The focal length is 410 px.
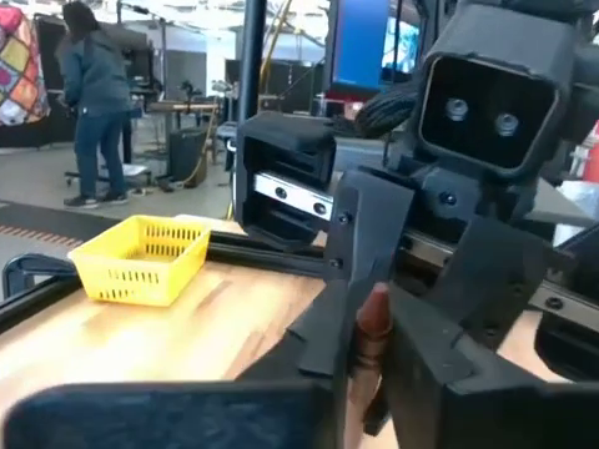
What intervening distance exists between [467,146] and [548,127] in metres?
0.029

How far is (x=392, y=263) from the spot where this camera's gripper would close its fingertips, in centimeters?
3.9

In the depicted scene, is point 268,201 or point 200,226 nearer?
point 268,201

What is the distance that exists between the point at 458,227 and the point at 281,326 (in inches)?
11.98

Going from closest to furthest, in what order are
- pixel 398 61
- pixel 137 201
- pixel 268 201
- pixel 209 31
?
pixel 268 201, pixel 398 61, pixel 137 201, pixel 209 31

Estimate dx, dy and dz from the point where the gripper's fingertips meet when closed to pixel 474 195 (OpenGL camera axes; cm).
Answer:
(4.9, 3.1, -4.0)

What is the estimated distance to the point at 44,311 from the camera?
430 mm

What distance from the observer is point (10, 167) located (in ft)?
14.389

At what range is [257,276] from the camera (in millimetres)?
537

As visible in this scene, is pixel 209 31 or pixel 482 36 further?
pixel 209 31

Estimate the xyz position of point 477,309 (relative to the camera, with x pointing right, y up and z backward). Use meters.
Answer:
(0.064, -0.031, -0.141)

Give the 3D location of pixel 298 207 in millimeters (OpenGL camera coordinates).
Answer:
(0, 8, -184)

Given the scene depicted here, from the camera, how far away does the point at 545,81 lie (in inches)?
4.91

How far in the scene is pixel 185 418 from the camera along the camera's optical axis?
0.036 m

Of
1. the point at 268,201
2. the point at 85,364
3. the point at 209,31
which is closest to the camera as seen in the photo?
the point at 268,201

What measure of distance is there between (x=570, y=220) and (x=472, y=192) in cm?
69.5

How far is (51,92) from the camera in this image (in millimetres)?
5005

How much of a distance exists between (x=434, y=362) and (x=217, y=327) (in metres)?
0.381

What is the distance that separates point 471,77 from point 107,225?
330.9cm

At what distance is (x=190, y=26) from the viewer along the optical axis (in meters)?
4.562

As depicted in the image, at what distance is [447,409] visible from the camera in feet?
0.185

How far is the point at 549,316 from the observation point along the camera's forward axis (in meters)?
0.163

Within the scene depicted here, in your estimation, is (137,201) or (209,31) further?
(209,31)

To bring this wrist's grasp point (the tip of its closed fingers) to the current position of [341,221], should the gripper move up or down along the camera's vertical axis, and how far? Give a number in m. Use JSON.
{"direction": "up", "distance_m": 0.021}

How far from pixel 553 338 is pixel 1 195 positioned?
4219mm

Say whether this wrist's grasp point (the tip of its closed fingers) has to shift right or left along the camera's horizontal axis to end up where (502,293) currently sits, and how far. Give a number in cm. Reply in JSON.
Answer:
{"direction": "right", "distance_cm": 5.2}

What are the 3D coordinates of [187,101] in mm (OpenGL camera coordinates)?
(-1251, 1387, -4662)
